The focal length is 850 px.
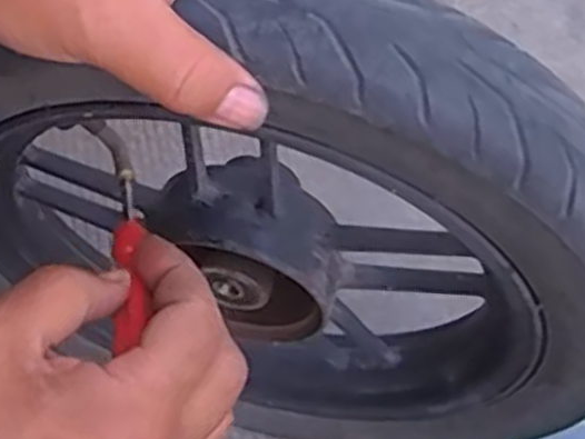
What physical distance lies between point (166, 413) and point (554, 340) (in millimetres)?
177

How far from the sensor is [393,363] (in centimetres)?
47.3

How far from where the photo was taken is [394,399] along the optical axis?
1.560 ft

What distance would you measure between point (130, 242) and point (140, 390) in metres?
0.078

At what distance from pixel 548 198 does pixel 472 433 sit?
208 mm

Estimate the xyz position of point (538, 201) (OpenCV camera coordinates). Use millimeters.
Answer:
(76, -6, 282)

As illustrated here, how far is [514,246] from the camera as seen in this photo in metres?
0.308

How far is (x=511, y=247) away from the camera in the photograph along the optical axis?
1.015 ft

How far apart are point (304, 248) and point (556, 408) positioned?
13.6cm

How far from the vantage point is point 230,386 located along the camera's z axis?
11.16 inches

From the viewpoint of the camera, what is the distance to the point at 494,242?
312mm

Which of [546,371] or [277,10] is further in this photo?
[546,371]

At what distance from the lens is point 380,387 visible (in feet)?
1.577

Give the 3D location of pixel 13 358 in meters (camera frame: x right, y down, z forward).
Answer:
(-0.082, 0.041, 0.246)

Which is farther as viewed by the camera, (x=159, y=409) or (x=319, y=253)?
(x=319, y=253)

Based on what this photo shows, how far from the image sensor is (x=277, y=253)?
14.47 inches

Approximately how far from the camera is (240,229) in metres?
0.368

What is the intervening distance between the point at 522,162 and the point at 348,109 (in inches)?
2.24

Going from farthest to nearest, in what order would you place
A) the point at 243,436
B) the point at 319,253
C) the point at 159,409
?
the point at 243,436
the point at 319,253
the point at 159,409

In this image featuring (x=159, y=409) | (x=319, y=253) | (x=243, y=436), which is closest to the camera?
(x=159, y=409)

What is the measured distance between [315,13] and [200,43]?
3.7 cm

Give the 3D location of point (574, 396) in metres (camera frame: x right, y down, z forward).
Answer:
(0.119, 0.075, 0.393)
